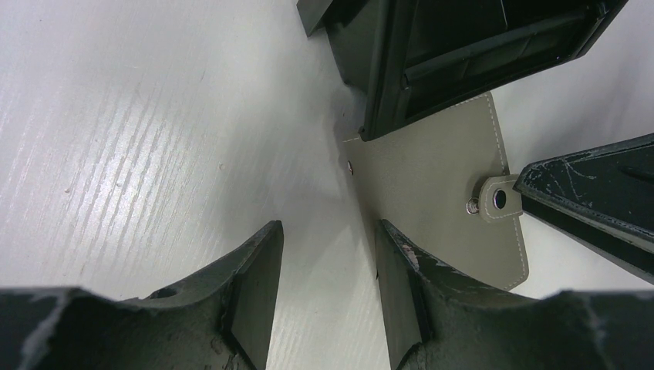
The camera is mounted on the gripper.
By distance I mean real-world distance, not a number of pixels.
> How far would I have to move to get from pixel (305, 126) to pixel (376, 316) in a straight line? Tell me briefly.
Just about 0.10 m.
> How far would I have to move to get from pixel (608, 307) to pixel (467, 173) in a straight line? Tell me briefly.
Just about 0.13 m.
> How far would I have to move to get from pixel (399, 36) to pixel (249, 252) in a straight line? Tell me briefly.
Just about 0.08 m.
> Let me know the depth of pixel (376, 316). Tell me briefly.
0.17 m or so.
> From the camera, how far is pixel (399, 36)? Tell me briefly.
Close to 0.09 m.
> Can you see whether pixel (249, 252) or pixel (305, 126) is farther from the camera? Answer in a sentence.
Pixel (305, 126) is farther.
